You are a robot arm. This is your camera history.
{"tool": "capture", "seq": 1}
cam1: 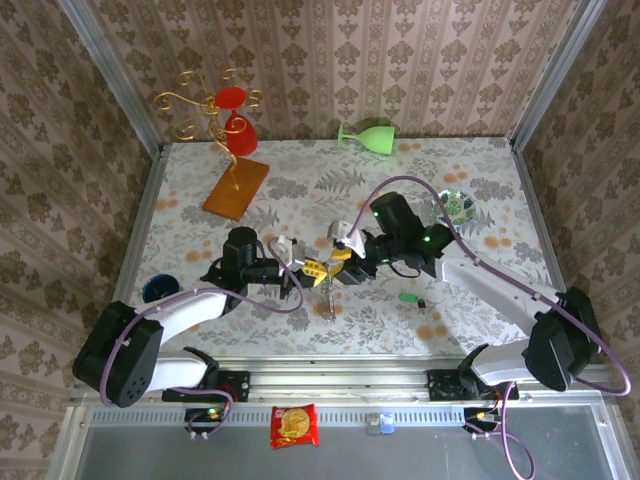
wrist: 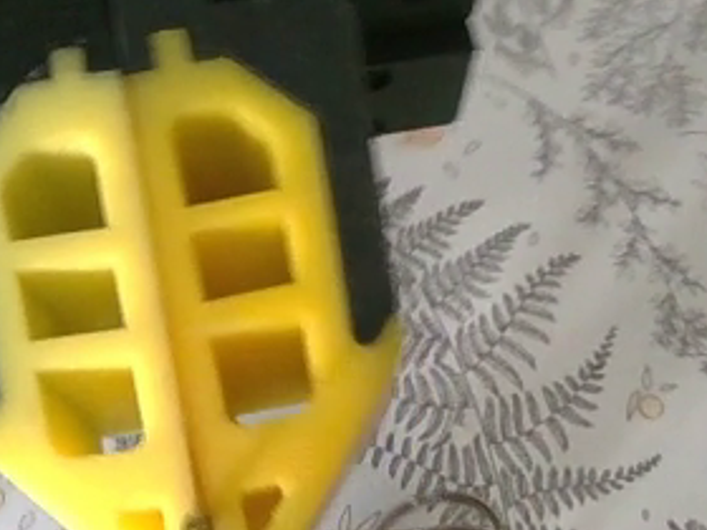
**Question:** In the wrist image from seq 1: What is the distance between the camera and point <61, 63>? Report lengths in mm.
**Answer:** approximately 107 mm

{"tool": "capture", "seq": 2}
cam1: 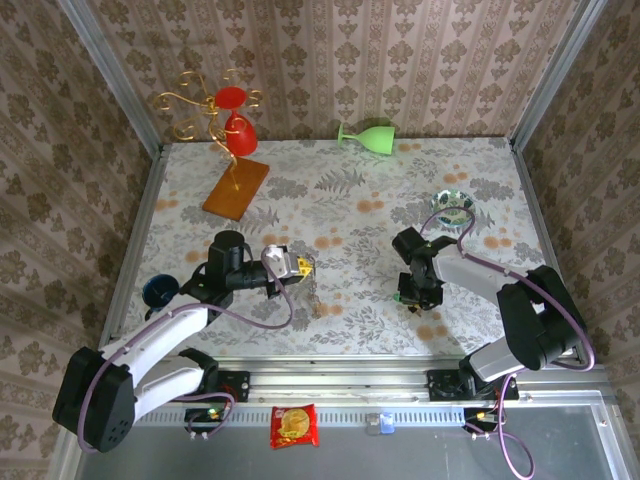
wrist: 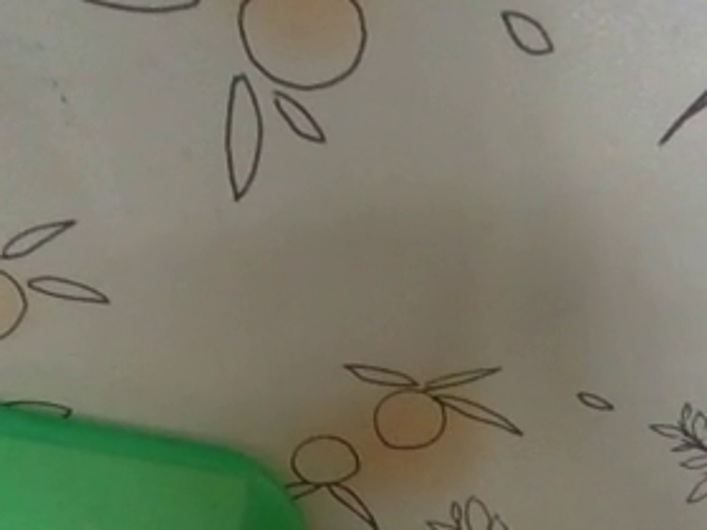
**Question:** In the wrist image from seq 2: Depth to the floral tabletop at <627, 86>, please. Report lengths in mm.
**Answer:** approximately 79 mm

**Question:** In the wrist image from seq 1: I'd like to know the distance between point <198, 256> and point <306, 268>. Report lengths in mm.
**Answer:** approximately 12 mm

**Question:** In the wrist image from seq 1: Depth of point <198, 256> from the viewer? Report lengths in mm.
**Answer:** approximately 106 mm

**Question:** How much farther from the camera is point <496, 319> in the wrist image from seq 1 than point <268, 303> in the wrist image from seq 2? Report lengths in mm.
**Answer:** 233 mm

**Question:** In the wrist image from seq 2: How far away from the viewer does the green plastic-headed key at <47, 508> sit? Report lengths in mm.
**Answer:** approximately 91 mm

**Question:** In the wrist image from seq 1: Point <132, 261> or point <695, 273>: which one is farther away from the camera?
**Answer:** point <695, 273>

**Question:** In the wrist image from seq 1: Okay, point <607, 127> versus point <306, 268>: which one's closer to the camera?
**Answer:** point <306, 268>

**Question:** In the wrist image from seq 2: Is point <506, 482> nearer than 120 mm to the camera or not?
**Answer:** yep

